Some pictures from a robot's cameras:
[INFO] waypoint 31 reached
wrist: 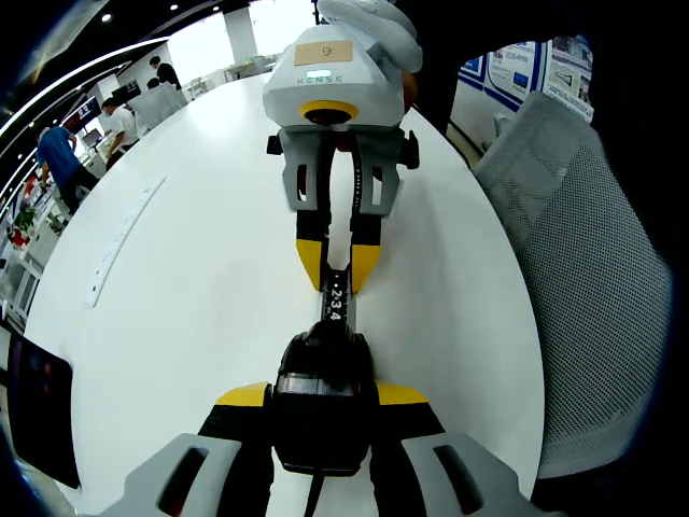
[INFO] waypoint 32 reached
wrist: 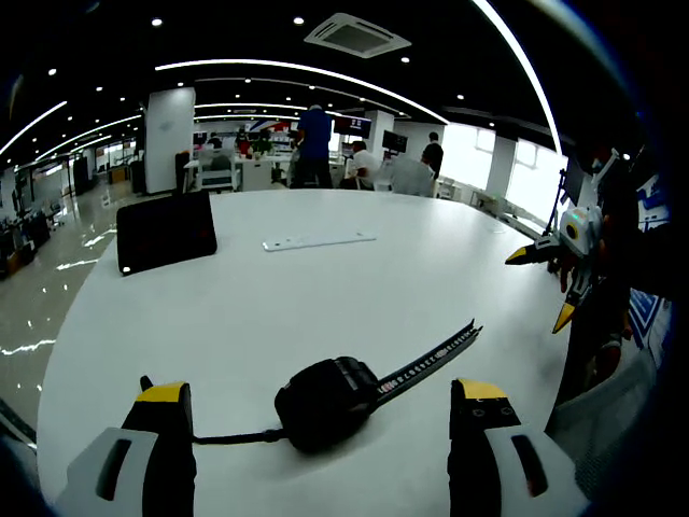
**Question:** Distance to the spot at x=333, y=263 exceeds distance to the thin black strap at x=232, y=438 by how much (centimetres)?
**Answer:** The spot at x=333, y=263 is farther by 30.5 cm.

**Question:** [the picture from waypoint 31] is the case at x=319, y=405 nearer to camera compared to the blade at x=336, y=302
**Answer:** yes

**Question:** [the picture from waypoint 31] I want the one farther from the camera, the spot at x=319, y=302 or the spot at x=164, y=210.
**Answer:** That's the spot at x=164, y=210.

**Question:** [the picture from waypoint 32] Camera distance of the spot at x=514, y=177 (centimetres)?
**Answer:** 360.1 cm from the camera.

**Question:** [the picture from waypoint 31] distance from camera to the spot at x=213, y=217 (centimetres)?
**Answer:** It's 26.6 cm away.

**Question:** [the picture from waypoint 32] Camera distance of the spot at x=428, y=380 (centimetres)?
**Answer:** I'd estimate 24.6 cm.

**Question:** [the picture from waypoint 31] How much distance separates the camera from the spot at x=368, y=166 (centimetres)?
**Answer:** Somewhere near 14.2 cm.

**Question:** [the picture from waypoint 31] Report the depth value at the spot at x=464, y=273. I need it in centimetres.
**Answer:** Maybe 20.2 cm.

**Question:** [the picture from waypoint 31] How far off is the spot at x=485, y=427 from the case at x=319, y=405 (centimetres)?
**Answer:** Best guess: 15.9 cm.

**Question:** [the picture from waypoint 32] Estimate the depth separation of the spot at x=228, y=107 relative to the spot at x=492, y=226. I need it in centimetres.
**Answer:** Roughly 351.2 cm farther from the camera.

